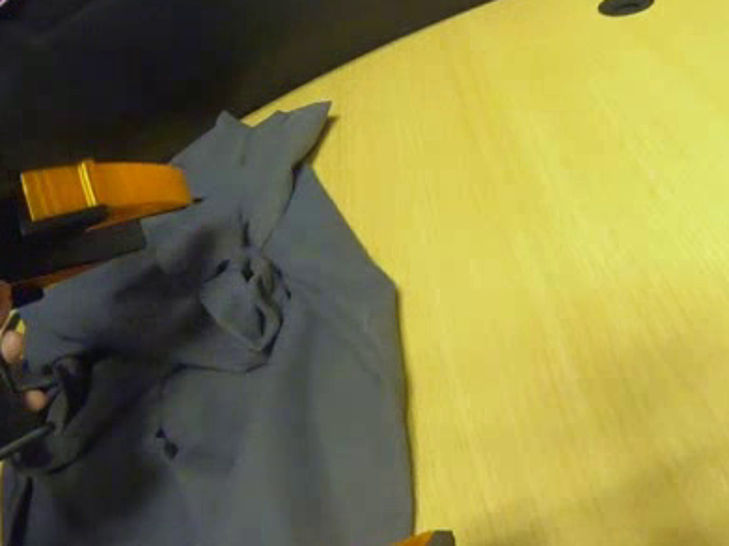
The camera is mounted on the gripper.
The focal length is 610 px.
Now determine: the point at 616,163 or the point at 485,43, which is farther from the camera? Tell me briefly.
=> The more distant is the point at 485,43.
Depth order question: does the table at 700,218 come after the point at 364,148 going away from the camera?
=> No
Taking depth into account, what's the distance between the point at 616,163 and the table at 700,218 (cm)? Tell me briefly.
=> 7.8cm or so.
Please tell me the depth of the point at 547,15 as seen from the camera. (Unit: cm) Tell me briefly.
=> The camera is 52.3cm from the point at 547,15.
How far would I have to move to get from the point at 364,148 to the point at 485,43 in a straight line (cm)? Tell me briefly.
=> It's about 17.3cm.
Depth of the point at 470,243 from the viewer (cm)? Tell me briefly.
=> Around 35.5cm.
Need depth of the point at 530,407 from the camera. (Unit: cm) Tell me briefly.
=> Depth: 26.0cm.
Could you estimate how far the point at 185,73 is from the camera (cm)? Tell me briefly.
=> The point at 185,73 sits about 61.5cm away.
